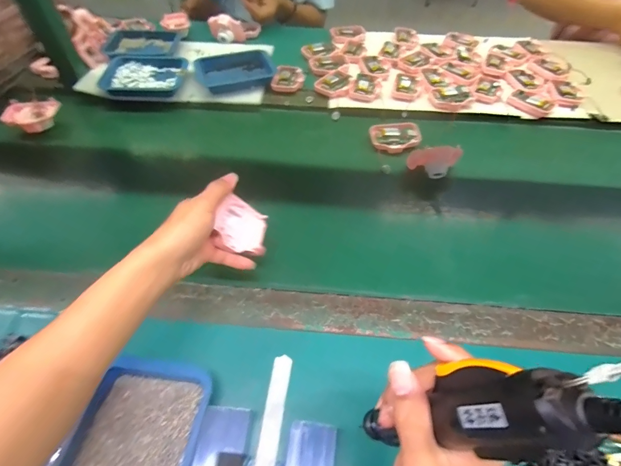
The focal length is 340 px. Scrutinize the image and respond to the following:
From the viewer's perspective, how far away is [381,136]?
0.61 meters

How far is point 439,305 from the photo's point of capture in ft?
1.40

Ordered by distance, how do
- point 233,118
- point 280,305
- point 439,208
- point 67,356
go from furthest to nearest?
point 233,118
point 439,208
point 280,305
point 67,356

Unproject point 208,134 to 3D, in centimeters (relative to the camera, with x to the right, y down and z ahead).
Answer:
(-21.2, -20.5, 71.0)

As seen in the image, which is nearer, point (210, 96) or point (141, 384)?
point (141, 384)

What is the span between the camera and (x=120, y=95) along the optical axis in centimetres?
65.6

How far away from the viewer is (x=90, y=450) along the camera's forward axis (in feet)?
1.04

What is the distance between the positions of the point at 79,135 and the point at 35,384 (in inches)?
23.05

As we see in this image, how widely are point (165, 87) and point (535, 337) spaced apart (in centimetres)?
73.2

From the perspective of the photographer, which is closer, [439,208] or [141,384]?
[141,384]

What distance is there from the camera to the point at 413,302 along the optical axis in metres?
0.42

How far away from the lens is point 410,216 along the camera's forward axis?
54.2 cm

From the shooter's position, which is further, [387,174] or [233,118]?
[233,118]

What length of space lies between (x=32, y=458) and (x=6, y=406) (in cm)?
4.3

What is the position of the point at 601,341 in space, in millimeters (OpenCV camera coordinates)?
(342, 128, 402)

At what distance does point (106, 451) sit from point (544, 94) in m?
0.89

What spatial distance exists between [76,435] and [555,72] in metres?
1.00

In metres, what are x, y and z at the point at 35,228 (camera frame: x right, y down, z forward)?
(-0.439, -0.007, 0.546)

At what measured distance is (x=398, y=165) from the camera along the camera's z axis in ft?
1.90

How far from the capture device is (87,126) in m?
0.67

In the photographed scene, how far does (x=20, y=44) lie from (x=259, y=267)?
2.195 ft

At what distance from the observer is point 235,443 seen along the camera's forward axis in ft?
1.04

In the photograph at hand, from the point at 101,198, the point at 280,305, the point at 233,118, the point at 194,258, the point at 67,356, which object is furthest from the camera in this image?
the point at 233,118
